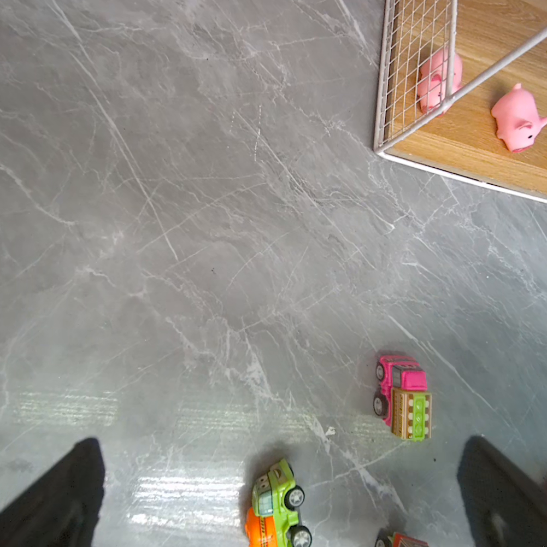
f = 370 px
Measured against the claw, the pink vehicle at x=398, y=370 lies right.
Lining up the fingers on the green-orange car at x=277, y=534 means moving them 0.2 cm to the left and 15.8 cm down.
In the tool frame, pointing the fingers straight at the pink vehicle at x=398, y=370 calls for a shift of 8.3 cm to the right and 10.1 cm down.
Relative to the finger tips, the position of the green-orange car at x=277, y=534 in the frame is lower.
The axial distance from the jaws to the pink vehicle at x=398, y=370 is 13.4 cm.
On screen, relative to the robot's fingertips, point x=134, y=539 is lower.
